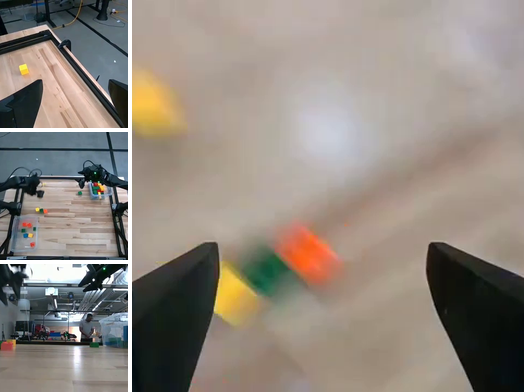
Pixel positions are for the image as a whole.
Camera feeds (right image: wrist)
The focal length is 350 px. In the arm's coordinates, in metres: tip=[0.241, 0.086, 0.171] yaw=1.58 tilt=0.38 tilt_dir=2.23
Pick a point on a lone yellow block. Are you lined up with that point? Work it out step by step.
Lone yellow block: at (142, 102)
Going straight down, the gripper lands at: (238, 195)
Error right in the picture ≈ -0.069 m
Error up in the picture ≈ 0.070 m
Picture right, in the arm's axes = (cos(yaw), sin(yaw)) = (cos(1.58), sin(1.58)) = (-0.009, 1.000)
Picture up, in the arm's axes = (-sin(yaw), cos(yaw)) = (-1.000, -0.009)
Move = error right × picture right + error up × picture up = -0.069 × (-0.009, 1.000) + 0.070 × (-1.000, -0.009) = (-0.069, -0.070) m
Target = tip + move = (0.241, 0.086) + (-0.069, -0.070) = (0.172, 0.016) m
Length of the move = √((-0.069)² + (-0.070)²) = 0.098 m
Lined up (within 0.02 m)? 0.098 ≥ 0.02, so no
